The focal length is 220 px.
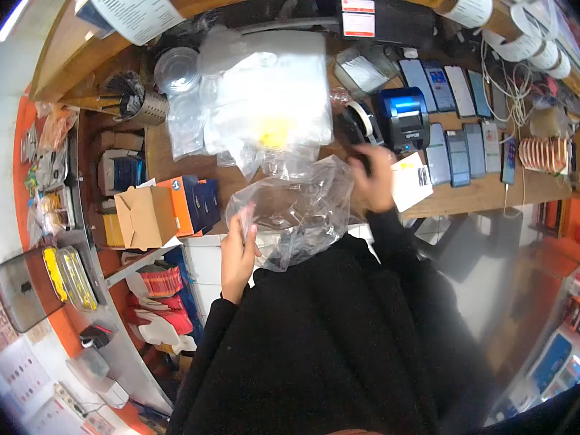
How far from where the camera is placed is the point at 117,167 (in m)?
1.014

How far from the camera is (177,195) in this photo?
37.4cm

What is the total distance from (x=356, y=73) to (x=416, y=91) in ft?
0.508

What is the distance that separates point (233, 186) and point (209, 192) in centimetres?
6.0

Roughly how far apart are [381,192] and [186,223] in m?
0.353

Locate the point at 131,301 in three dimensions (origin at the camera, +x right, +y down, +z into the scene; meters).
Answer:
(-1.228, 0.656, 1.326)

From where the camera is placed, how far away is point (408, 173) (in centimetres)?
45.3

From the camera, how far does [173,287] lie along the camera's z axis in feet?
4.141

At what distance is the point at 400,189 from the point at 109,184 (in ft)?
4.871

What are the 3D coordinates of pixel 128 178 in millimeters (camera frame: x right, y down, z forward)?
(-955, -225, 1052)

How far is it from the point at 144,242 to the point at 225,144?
0.288m

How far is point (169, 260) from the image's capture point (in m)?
1.313

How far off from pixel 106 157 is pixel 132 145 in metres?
0.199

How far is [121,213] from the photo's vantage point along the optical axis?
1.027 ft

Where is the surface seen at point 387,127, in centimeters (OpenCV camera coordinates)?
(21.8, -20.0, 43.7)

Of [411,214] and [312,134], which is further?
[411,214]

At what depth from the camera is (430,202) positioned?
1.726 ft

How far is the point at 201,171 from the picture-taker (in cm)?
53.9

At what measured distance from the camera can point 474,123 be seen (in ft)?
1.466
